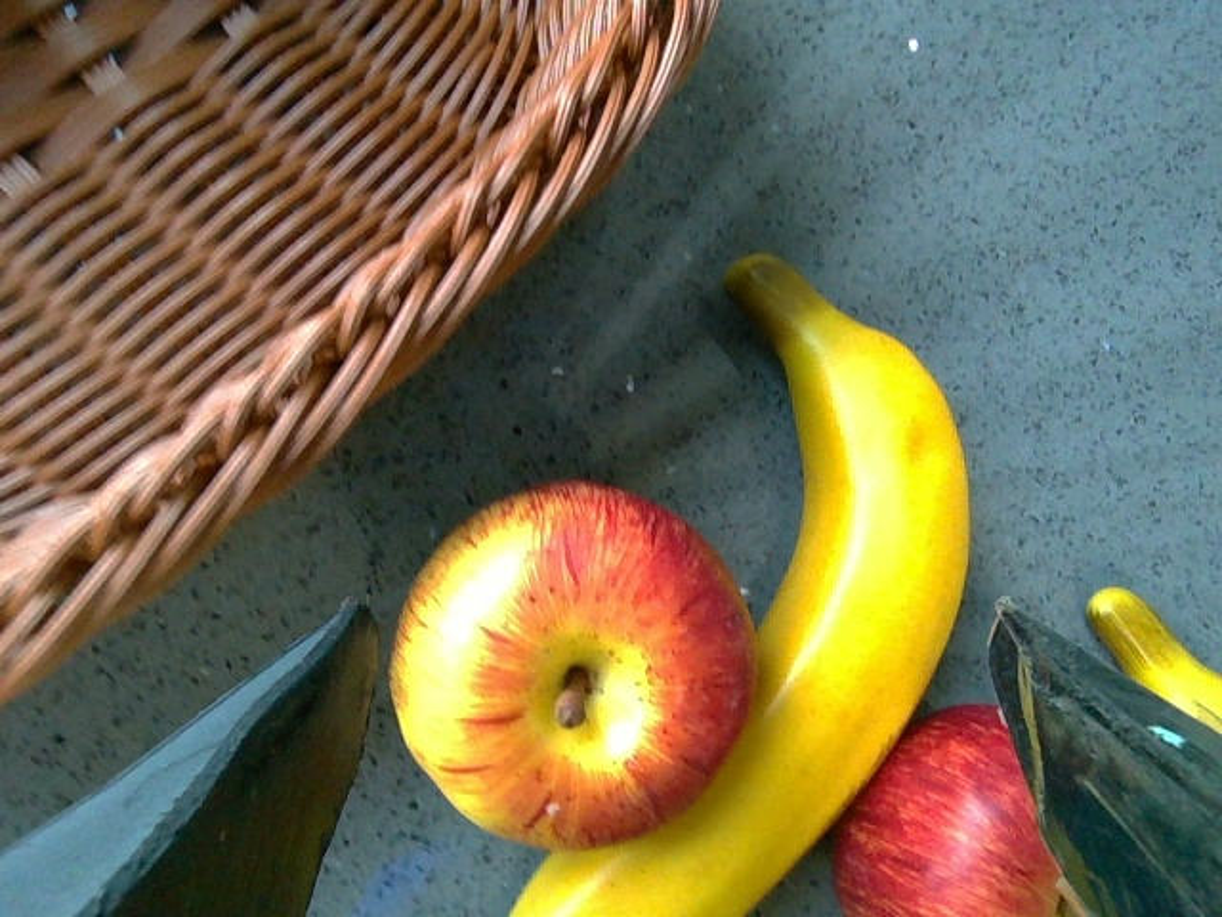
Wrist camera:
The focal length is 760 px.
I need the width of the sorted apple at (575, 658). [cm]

I'd put it at 6.7 cm.

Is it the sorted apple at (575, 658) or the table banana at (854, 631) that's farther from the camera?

The table banana lies farther out.

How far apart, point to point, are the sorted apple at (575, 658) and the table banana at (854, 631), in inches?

2.9 in

